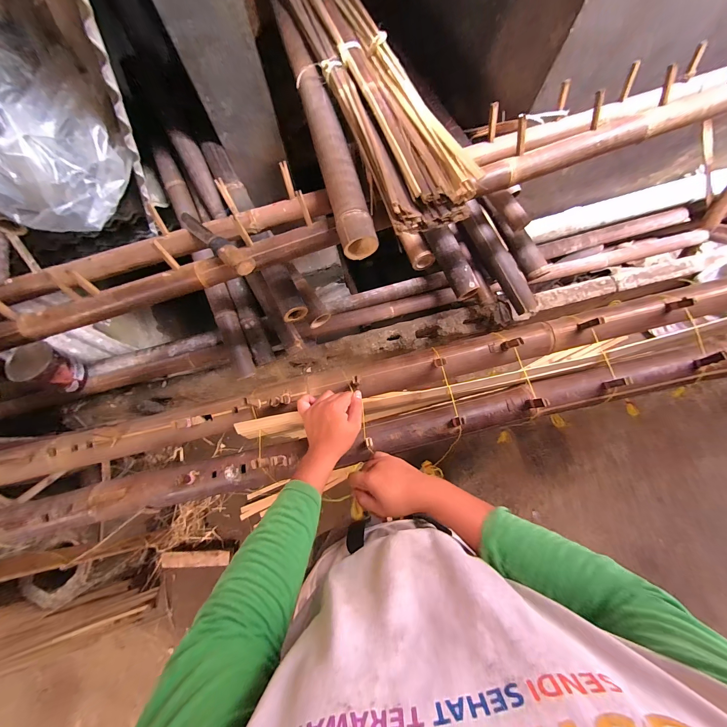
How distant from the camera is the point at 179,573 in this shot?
4.158 feet

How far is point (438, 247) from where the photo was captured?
1.092 metres

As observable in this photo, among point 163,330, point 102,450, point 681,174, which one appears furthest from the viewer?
point 163,330

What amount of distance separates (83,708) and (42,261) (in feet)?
5.371

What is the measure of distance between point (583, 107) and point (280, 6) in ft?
2.933

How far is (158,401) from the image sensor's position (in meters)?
1.269

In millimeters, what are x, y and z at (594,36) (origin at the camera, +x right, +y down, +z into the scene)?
(562, -796, 744)

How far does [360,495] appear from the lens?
0.498 meters

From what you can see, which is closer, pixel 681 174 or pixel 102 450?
pixel 102 450

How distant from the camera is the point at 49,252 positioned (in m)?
1.121

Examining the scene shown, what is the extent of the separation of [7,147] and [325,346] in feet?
3.213

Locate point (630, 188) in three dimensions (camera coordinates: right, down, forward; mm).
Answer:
(1210, -796, 1389)

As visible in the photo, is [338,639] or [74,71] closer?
[338,639]

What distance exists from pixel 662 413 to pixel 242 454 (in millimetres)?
1904

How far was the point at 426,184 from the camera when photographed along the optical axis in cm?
60.0

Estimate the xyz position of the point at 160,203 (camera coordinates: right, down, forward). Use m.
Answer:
(-0.776, -0.614, 1.171)

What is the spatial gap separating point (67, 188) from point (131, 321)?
99.0 cm

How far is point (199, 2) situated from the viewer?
73.0 centimetres

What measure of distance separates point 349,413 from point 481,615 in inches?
12.65

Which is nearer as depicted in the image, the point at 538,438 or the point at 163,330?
the point at 538,438

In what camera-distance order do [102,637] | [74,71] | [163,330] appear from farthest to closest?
1. [163,330]
2. [102,637]
3. [74,71]

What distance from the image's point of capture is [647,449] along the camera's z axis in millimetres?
1447

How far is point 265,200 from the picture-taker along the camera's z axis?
4.013 feet
